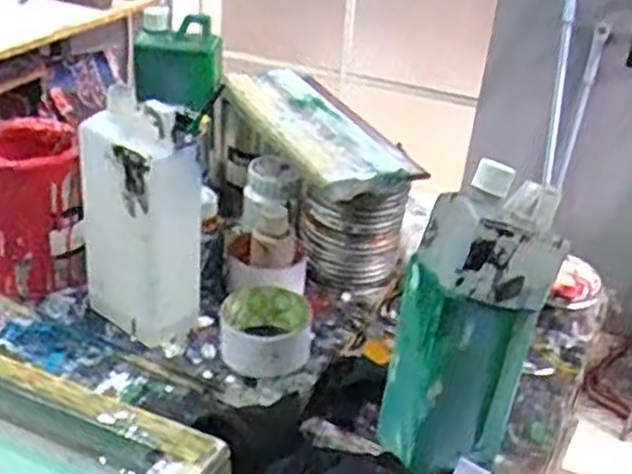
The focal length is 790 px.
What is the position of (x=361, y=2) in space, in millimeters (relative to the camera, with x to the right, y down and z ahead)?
(132, -680, 2286)

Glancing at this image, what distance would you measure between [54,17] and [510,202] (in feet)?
5.614

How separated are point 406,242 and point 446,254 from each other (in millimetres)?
378

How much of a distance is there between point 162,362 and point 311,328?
14.5 cm

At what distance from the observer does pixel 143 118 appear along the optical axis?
0.659 meters

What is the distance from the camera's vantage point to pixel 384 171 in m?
0.731

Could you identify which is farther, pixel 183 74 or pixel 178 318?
pixel 183 74

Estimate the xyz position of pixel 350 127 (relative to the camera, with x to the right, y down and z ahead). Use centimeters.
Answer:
(3.5, -11.2, 80.8)

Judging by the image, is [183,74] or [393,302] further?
[183,74]

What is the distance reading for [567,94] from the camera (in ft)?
7.043

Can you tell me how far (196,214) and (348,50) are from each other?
1.843m

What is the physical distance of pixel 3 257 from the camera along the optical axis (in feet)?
2.543

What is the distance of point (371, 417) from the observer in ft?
2.310

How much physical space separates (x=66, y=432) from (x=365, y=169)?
1.120 ft

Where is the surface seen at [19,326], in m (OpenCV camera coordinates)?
(-0.281, 0.085, 0.766)

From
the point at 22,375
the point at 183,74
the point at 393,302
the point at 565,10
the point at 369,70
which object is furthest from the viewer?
the point at 369,70

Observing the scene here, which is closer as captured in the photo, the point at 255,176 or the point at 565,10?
the point at 255,176

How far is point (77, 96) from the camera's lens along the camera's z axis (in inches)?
34.12

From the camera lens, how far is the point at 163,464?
20.70 inches

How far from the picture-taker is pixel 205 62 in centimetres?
88.2

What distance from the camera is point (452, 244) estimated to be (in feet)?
1.831

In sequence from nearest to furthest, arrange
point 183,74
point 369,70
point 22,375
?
1. point 22,375
2. point 183,74
3. point 369,70

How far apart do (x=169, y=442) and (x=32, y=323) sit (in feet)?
0.940
